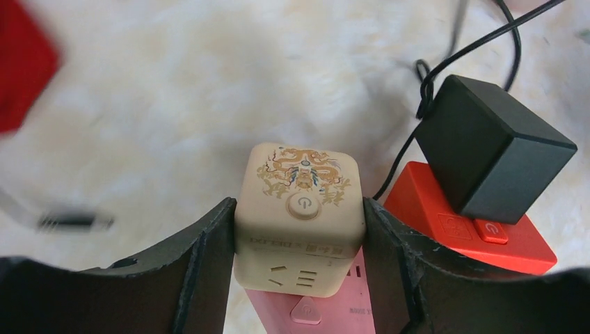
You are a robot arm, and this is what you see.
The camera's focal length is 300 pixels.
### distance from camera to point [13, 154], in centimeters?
17.4 centimeters

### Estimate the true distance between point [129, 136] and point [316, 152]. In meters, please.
0.121 meters

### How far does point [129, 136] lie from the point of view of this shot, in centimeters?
18.5 centimeters

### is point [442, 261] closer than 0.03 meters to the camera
no

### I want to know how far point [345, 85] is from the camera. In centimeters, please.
21.0 centimeters

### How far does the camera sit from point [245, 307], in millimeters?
218 millimeters

